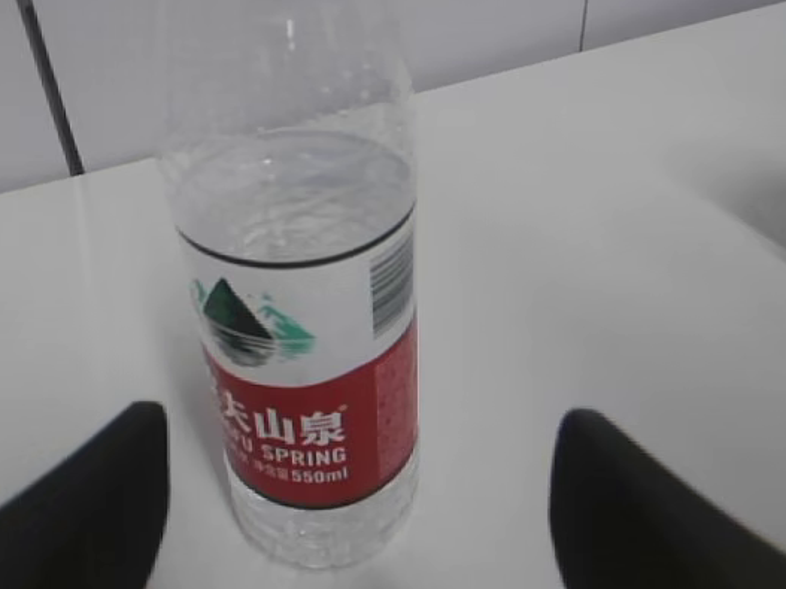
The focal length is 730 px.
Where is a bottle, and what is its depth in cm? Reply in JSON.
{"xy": [288, 151], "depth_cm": 15.4}
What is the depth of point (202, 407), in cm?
28.3
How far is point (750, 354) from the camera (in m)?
0.29
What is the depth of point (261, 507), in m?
0.21
